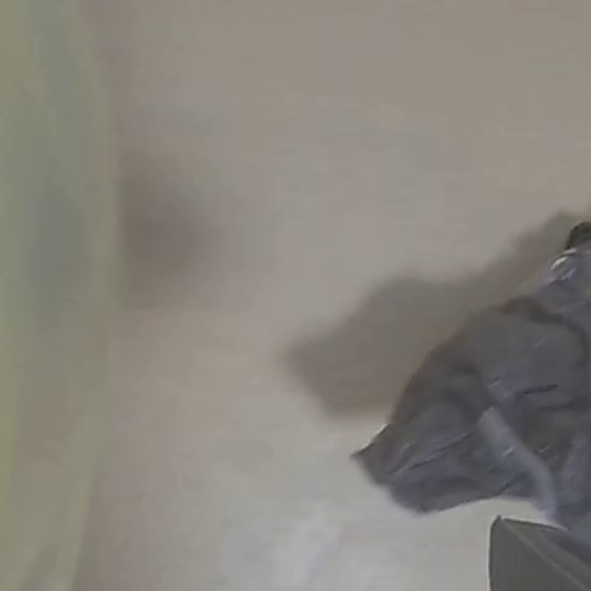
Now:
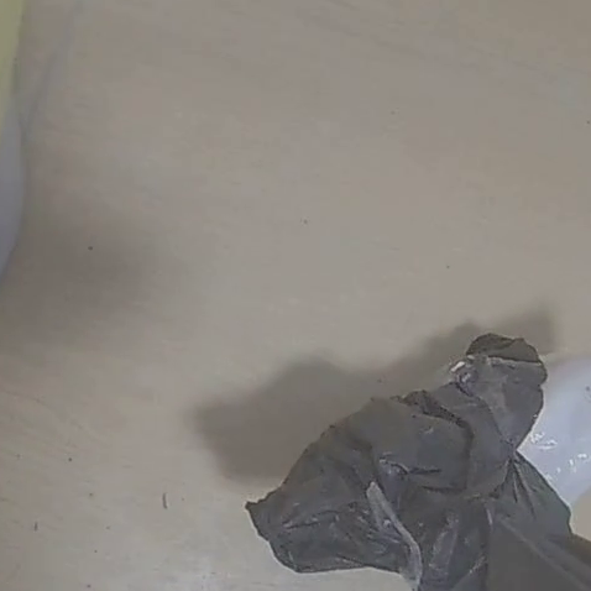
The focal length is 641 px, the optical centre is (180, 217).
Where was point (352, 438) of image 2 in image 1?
[457, 362]
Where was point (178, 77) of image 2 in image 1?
[203, 4]
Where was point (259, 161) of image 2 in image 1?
[306, 76]
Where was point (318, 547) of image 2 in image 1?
[436, 484]
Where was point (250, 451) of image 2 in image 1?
[349, 386]
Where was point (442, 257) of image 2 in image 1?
[520, 145]
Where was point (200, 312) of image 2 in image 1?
[272, 248]
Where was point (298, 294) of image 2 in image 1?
[373, 211]
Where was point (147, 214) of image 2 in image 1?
[198, 155]
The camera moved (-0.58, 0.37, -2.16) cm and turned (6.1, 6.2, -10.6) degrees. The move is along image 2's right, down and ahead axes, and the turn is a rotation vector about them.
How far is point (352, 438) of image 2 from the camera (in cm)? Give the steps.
Same point in image 1: (457, 362)
Lens distortion: too large to triangulate
Estimated depth ≈ 24.0 cm
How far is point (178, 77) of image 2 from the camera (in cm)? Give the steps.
Same point in image 1: (203, 4)
Lens distortion: too large to triangulate
Estimated depth ≈ 37.0 cm
